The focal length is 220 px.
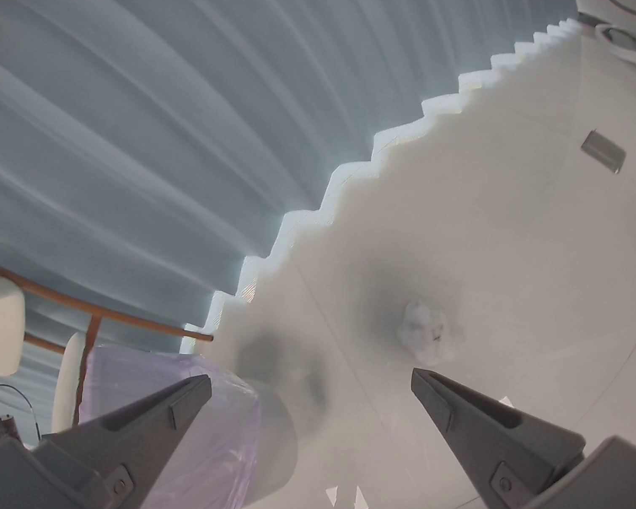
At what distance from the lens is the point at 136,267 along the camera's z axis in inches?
20.73

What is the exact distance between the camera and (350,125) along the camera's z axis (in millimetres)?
520

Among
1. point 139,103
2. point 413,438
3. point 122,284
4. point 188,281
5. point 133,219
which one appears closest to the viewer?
point 413,438

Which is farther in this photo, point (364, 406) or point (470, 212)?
point (470, 212)

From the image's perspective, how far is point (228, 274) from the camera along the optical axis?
0.649m

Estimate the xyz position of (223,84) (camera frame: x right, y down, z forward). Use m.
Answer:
(-0.181, -0.335, 0.345)

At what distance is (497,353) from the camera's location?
26.9cm

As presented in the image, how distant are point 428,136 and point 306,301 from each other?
583 mm

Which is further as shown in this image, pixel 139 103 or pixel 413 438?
pixel 139 103

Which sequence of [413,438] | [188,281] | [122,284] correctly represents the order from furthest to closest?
1. [188,281]
2. [122,284]
3. [413,438]

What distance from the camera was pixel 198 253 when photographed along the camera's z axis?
22.27 inches

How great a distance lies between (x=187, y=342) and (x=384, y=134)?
1056 millimetres

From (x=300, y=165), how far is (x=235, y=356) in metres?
0.572

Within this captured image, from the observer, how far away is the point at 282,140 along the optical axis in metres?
0.488

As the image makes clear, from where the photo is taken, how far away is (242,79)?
0.370 metres

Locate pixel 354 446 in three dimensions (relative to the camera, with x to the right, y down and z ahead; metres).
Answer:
(0.071, 0.354, 0.313)

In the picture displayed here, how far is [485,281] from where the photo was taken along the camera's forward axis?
33.6 cm

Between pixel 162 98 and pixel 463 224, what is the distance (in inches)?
26.74

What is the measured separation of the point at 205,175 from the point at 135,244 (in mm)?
238

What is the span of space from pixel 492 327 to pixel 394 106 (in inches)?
24.66

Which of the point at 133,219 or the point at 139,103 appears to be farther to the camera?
the point at 133,219

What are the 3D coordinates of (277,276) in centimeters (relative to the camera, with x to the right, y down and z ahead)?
(-11.8, 6.4, 62.5)

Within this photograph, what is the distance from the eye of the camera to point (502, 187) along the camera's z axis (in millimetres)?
385
